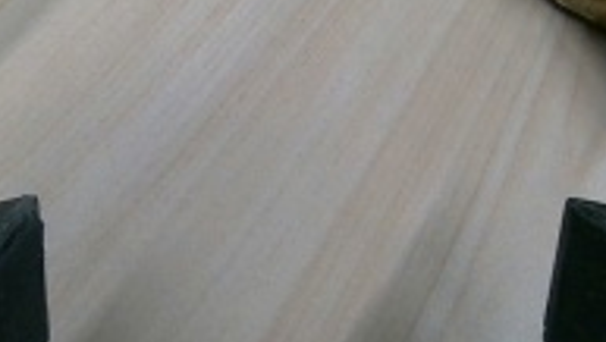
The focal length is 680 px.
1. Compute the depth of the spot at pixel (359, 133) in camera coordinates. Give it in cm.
It's about 14.3 cm away.
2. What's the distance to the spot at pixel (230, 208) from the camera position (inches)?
Somewhere near 5.2 in.
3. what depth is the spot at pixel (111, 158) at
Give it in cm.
I'd estimate 13.1 cm.
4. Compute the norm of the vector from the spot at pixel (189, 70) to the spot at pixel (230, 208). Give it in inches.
They're about 1.3 in apart.
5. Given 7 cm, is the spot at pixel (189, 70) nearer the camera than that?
No.
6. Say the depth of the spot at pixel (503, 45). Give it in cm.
Somewhere near 15.9 cm.
